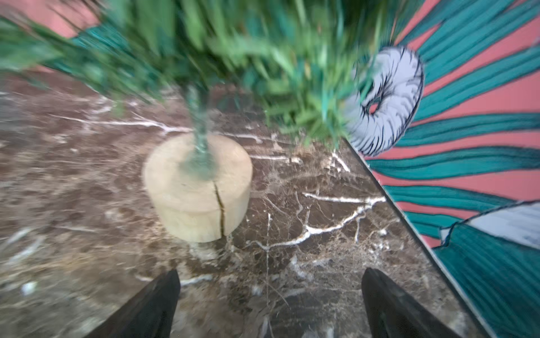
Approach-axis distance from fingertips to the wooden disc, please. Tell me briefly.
Estimated 0.064 m.

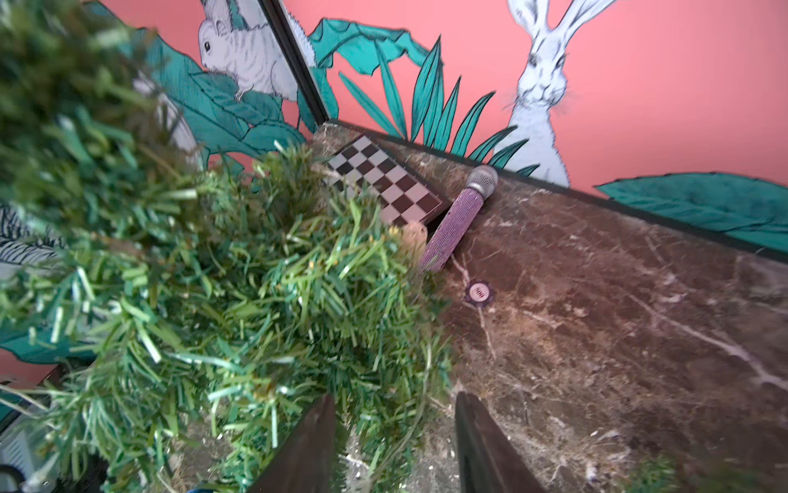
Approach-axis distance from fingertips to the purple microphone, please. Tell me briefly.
Estimated 0.389 m.

